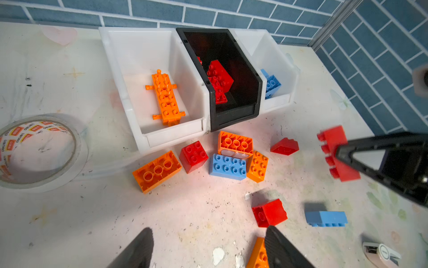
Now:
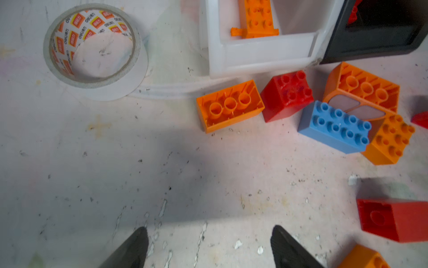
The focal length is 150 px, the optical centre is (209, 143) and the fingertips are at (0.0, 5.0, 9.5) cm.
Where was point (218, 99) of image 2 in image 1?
[149, 167]
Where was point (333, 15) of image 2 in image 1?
[206, 110]
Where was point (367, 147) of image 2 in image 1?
[247, 175]
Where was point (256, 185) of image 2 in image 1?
[188, 220]
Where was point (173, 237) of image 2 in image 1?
out of view
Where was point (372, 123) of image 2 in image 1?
[246, 160]
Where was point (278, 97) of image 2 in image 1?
[187, 160]
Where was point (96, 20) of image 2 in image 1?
[34, 127]
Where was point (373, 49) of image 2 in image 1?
[236, 120]
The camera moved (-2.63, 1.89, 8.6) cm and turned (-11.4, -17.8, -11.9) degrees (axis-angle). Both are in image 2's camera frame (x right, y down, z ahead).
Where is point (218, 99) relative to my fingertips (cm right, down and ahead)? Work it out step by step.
In image 1: (149, 167)
Lens distortion: small, but non-square pixels can throw off triangulation
Estimated depth ≈ 15.9 cm
Right of the camera ≈ 1.0 cm
Down from the camera ≈ -4.3 cm
Offset = (right, down, depth) − fingertips = (1.0, -4.3, 15.9) − (0.0, 5.0, 9.5) = (1.0, -9.3, 6.4) cm
Would closing now pinch that exact spot? no
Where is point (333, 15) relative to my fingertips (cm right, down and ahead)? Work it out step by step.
In image 1: (206, 110)
Lens distortion: small
With the camera's turn undone = (206, 110) rotated by (11.4, 17.8, 11.9) degrees = (267, 79)
Parallax in x = 267 − 333 = -66 px
Pixels from centre = 267 − 209 = 58 px
Depth = (focal length × move right − pixels from centre × move ahead) / parallax = (150 × (-2.63) − 58 × 8.6) / (-66) = (-394.5 − 498.8) / (-66) = -893.3 / (-66) = 13.5 cm
Right of the camera ≈ 11.2 cm
Down from the camera ≈ -10.7 cm
Offset = (right, down, depth) − fingertips = (11.2, -10.7, 13.5) − (0.0, 5.0, 9.5) = (11.2, -15.7, 4.0) cm
Would closing now pinch that exact spot? no
